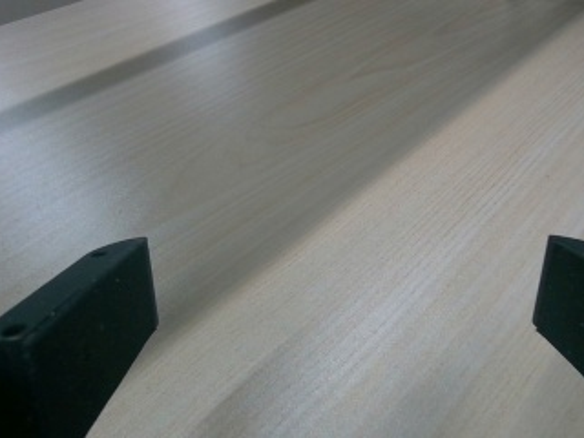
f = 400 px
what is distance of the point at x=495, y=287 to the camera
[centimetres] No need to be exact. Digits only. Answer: 16
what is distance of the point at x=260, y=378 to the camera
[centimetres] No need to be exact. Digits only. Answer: 15
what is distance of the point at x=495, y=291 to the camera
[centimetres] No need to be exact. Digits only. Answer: 16
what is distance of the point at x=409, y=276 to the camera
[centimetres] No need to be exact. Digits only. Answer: 17
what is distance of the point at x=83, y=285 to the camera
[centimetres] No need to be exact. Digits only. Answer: 7
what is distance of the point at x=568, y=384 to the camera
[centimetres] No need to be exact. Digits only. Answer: 14
